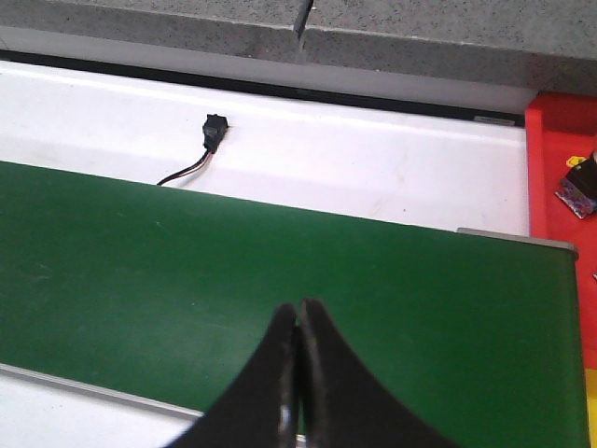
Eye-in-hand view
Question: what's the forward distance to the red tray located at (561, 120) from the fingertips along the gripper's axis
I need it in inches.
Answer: 13.3 in

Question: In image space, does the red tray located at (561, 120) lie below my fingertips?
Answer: no

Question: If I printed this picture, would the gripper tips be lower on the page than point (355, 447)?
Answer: no

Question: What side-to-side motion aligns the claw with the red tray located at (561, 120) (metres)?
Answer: 0.242 m to the right

